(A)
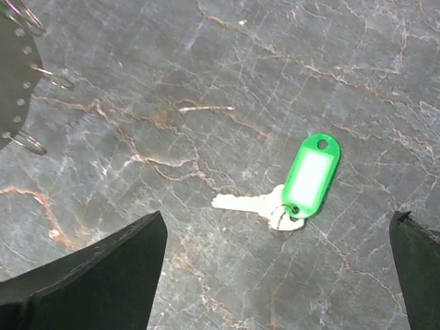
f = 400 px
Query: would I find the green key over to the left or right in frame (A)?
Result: right
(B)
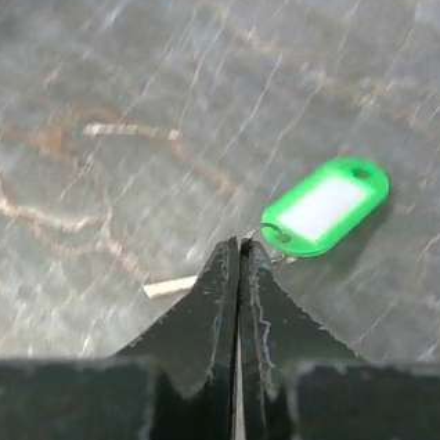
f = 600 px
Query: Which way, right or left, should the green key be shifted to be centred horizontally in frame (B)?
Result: left
